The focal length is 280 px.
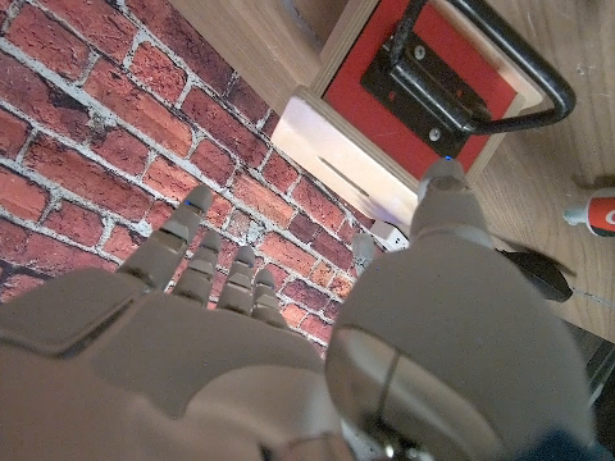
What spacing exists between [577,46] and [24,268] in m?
0.693

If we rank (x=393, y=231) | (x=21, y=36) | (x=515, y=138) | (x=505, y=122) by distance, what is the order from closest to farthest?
(x=505, y=122), (x=515, y=138), (x=21, y=36), (x=393, y=231)

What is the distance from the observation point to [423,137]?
21.0cm

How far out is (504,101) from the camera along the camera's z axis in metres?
0.224

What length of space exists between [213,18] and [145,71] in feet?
0.482

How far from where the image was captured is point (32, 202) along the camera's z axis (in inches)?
16.22

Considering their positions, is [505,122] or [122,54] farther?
[122,54]

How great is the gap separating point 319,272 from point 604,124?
64.7cm

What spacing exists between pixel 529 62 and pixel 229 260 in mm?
579

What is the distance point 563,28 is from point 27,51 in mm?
593

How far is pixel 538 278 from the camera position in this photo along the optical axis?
0.434 m

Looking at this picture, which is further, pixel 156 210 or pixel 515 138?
pixel 156 210

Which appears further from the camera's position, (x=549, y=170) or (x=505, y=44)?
(x=549, y=170)

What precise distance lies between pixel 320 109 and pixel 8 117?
500 millimetres

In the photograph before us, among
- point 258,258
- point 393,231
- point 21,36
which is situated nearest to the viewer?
point 21,36

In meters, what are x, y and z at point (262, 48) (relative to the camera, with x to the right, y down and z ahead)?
(-0.066, -0.234, 0.400)

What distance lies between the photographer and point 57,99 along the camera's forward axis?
1.323 feet

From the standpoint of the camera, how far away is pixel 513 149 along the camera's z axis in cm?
29.6

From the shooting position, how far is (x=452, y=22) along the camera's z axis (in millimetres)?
205

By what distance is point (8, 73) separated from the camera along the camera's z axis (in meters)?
0.367

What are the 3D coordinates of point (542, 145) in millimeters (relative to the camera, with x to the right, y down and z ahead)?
(196, -66, 270)

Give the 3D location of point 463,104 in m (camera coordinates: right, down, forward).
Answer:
(0.103, -0.078, 0.209)

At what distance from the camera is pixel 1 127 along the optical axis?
376mm
